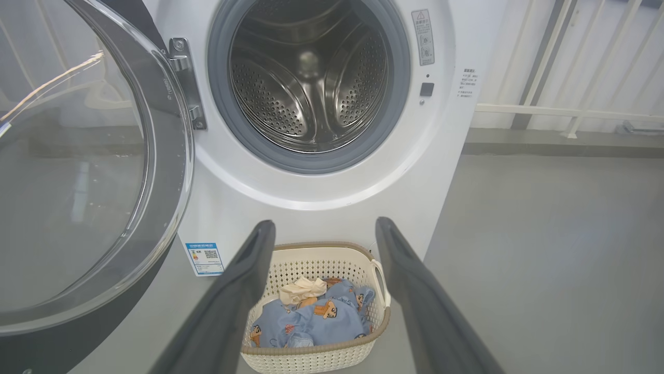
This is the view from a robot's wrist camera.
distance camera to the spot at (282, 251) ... 55.6 cm
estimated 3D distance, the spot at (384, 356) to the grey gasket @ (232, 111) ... 52.7 cm
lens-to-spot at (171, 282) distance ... 61.4 cm
